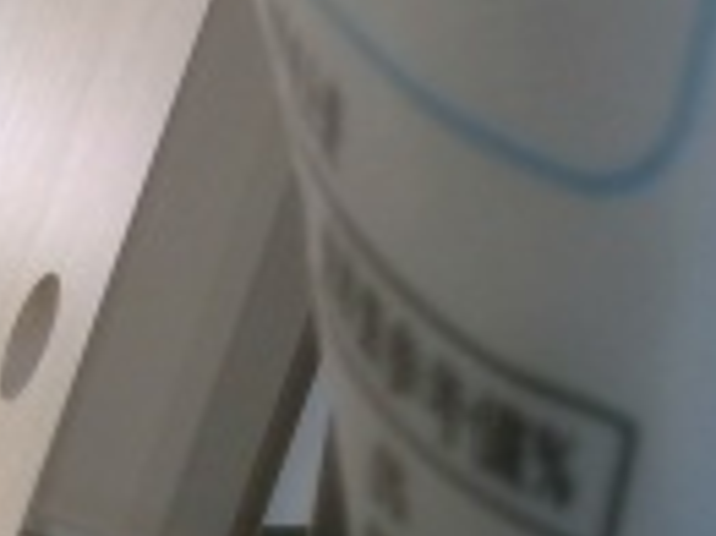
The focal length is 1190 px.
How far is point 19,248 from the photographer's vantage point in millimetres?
413

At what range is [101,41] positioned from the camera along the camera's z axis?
1.389 feet

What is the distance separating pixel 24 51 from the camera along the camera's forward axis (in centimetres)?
36.0

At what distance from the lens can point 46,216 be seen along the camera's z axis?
428 millimetres
